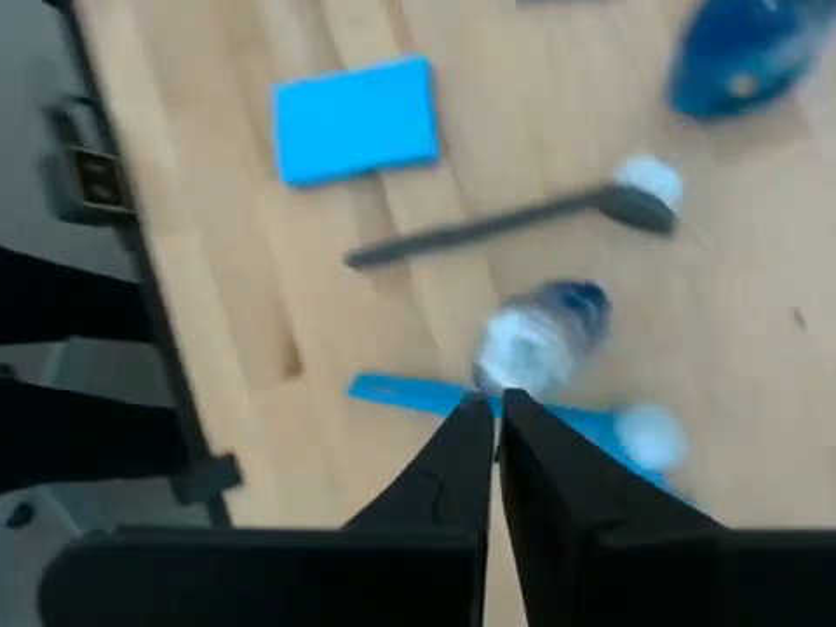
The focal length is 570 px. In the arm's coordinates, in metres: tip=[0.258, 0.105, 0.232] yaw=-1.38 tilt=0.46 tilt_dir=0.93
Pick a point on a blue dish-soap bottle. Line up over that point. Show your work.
Blue dish-soap bottle: at (751, 44)
Going straight down, the gripper lands at: (541, 369)
Error right in the image: about 0.073 m
Error up in the image: about 0.122 m
Image right, in the arm's axes = (cos(yaw), sin(yaw)) = (cos(-1.38), sin(-1.38)) = (0.190, -0.982)
Image up, in the arm's axes = (-sin(yaw), cos(yaw)) = (0.982, 0.190)
Move = error right * image right + error up * image up = 0.073 * (0.190, -0.982) + 0.122 * (0.982, 0.190) = (0.134, -0.049) m
Target = tip + move = (0.258, 0.105) + (0.134, -0.049) = (0.392, 0.056) m
Length of the move = sqrt(0.134^2 + (-0.049)^2) = 0.143 m
Already lined up (within 0.02 m)? 0.143 >= 0.02, so no
